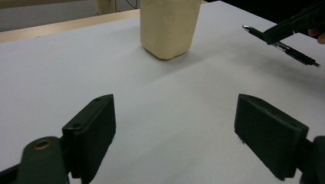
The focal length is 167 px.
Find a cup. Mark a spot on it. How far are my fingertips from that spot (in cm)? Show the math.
Where the fingertips would meet: at (176, 103), depth ≈ 11.4 cm
Cup: at (169, 26), depth ≈ 26.4 cm
Forward = object depth - fingertip depth = 26.4 - 11.4 = 15.0 cm
Right of the fingertips ≈ 0.1 cm
Down from the fingertips ≈ -11.2 cm
Total distance = √(forward² + right² + down²) = √(15.0² + 0.1² + (-11.2)²) = 18.7 cm
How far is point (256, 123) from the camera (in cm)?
8.2
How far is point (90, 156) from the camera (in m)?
0.067
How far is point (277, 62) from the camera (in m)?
0.360
